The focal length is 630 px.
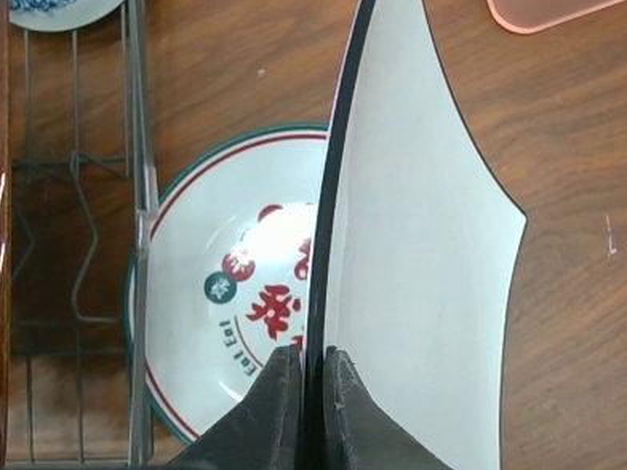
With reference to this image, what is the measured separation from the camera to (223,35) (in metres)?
0.40

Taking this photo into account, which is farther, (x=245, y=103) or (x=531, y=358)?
(x=245, y=103)

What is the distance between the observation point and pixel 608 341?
35.2 cm

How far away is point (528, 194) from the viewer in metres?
0.37

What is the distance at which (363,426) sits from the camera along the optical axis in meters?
0.10

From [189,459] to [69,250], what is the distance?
1.089ft

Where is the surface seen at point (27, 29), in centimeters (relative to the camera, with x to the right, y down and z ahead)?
(-17.9, -12.8, 40.5)

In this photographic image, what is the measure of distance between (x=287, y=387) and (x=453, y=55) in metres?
0.31

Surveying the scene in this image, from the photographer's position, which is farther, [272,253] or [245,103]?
[245,103]

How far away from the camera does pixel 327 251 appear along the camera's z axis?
0.447ft

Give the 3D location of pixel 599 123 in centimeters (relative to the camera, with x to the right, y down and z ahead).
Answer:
(16.7, -6.5, 37.1)

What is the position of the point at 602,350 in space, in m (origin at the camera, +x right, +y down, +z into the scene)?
(0.165, 0.066, 0.351)

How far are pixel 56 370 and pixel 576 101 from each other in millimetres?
348

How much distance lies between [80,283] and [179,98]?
0.13 m

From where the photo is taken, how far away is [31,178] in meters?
0.39

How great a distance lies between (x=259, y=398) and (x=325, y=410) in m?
0.01

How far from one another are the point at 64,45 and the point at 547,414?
1.207 ft

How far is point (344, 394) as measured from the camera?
11.0cm

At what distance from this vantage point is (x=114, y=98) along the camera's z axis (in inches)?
15.65

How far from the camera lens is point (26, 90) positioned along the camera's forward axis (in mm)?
402

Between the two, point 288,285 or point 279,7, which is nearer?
point 288,285
